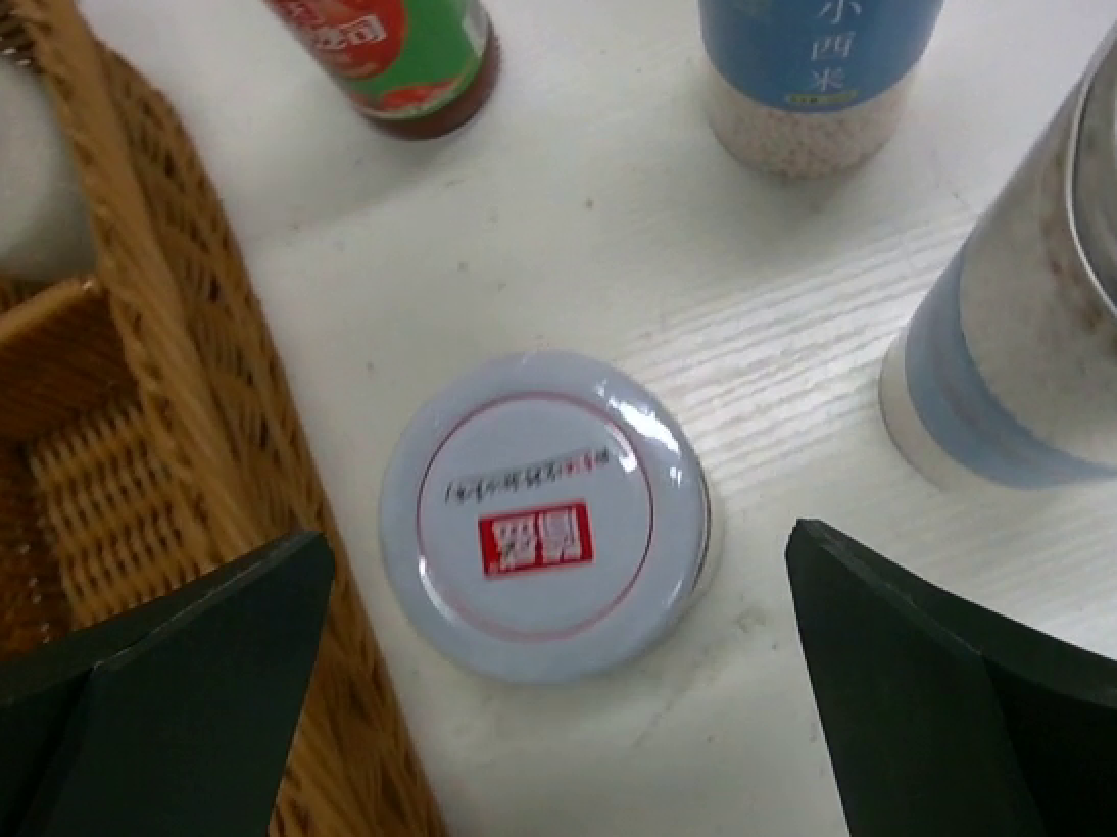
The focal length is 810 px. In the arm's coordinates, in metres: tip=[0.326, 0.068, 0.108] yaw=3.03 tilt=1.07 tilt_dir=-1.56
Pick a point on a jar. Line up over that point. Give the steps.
Jar: pixel (391, 15)
Where the gripper would land: (556, 543)
Offset right in the image ≈ -0.050 m
Offset up in the image ≈ 0.140 m
Image right, in the arm's axes = (cos(yaw), sin(yaw)) = (cos(3.03), sin(3.03)) = (-0.994, 0.111)
Image up, in the arm's axes = (-sin(yaw), cos(yaw)) = (-0.111, -0.994)
Move = offset right * image right + offset up * image up = -0.050 * (-0.994, 0.111) + 0.140 * (-0.111, -0.994) = (0.034, -0.145) m
Goal = tip + move = (0.326, 0.068) + (0.034, -0.145) = (0.360, -0.077) m
Distance to move = sqrt(0.034^2 + (-0.145)^2) = 0.149 m
Lined up to begin with (within 0.02 m)? 0.149 >= 0.02, so no
